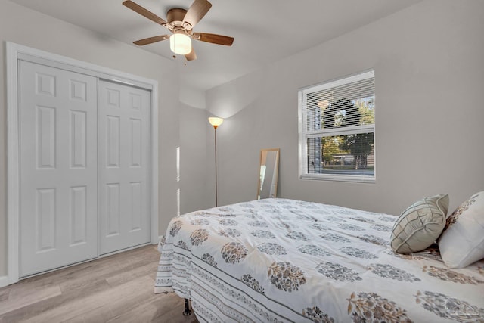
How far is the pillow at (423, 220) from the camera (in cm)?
106.8
